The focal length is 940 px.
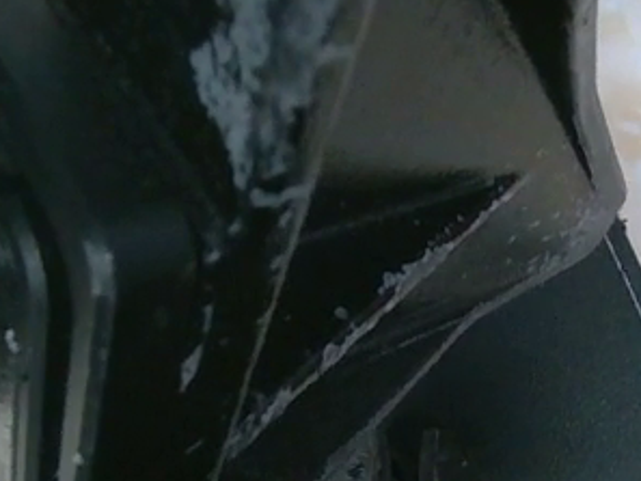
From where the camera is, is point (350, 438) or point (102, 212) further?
point (350, 438)

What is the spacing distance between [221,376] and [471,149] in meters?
0.038

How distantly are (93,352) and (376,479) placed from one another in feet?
0.226

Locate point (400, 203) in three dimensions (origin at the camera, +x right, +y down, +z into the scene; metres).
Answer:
(0.008, -0.003, 0.086)

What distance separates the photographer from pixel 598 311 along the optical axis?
158mm

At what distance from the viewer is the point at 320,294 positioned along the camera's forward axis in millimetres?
81

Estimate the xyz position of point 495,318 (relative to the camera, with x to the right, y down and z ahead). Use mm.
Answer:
(30, 14, 159)

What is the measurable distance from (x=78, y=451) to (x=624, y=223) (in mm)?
124

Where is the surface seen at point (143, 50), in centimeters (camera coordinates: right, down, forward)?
(-0.9, -1.0, 5.4)

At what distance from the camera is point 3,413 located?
0.071 metres

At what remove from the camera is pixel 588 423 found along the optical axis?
0.157m

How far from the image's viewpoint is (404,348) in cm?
11.0

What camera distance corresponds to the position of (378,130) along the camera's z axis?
0.248ft

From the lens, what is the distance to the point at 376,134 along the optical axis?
0.076 metres

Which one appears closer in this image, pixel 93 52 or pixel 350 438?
pixel 93 52

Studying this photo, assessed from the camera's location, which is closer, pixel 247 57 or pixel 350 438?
pixel 247 57

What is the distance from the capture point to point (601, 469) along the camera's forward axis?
15.6cm

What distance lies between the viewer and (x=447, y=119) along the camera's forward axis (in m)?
0.080
